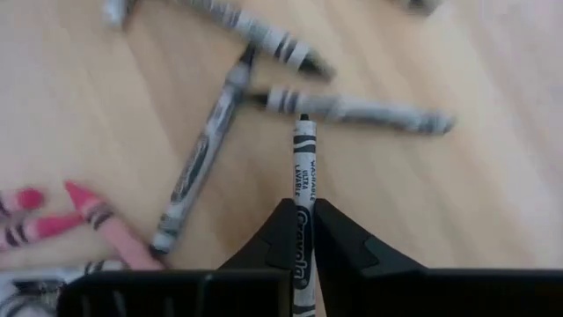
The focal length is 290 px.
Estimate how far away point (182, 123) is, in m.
0.12
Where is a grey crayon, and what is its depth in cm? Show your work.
Location: (292, 52)
Edges: (251, 42), (263, 21)
Apparent size = √((263 - 251)² + (42 - 21)²) = 24 px
Actual size ≈ 1.1 cm
Depth = focal length × actual size / apparent size = 290 × 1.1 / 24 = 13.3 cm
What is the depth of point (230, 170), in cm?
12.2
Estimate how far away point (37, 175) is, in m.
0.12
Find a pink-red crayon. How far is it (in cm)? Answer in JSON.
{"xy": [97, 211], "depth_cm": 11.3}
